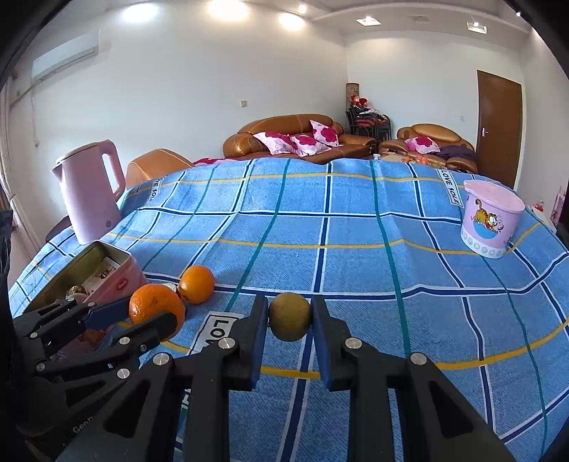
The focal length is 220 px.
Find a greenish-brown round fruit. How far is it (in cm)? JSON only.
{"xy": [290, 316], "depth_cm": 10.5}
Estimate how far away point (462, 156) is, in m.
2.196
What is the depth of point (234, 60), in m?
1.943
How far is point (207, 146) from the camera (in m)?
2.243
